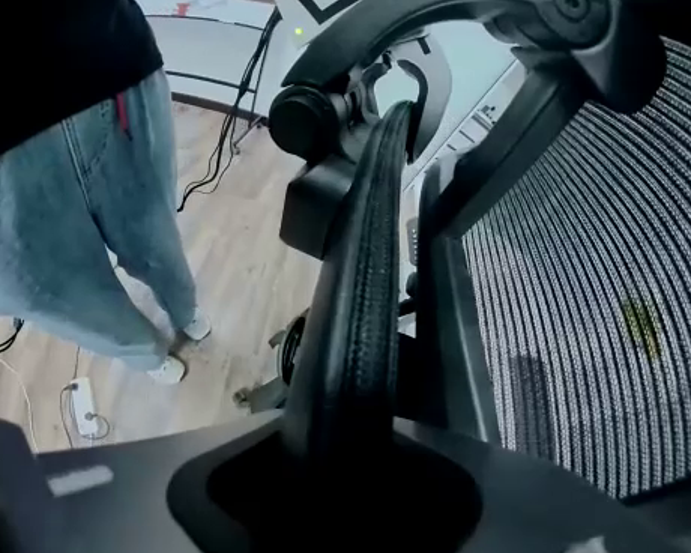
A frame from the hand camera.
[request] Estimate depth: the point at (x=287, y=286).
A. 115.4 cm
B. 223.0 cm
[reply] A
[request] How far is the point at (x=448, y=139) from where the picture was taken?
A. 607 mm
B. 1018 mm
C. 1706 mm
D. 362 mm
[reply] C
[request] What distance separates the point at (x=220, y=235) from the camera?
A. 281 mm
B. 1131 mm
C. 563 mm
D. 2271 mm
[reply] B
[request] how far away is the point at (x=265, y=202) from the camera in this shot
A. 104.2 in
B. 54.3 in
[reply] B
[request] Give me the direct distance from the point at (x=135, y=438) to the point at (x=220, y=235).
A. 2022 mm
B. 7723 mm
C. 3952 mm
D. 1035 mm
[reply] D
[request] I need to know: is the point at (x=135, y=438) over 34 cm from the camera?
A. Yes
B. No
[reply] A
